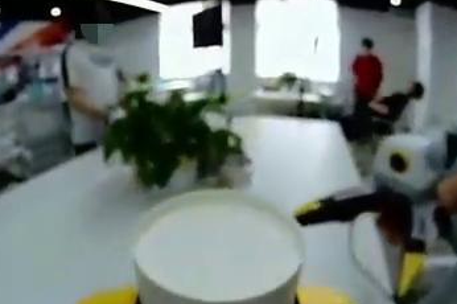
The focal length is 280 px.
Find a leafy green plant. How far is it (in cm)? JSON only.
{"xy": [164, 134], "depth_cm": 68.1}
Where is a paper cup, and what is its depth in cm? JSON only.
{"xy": [217, 255], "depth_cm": 7.8}
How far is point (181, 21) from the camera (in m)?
5.442
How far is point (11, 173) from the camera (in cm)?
213.0
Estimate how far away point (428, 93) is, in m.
3.508
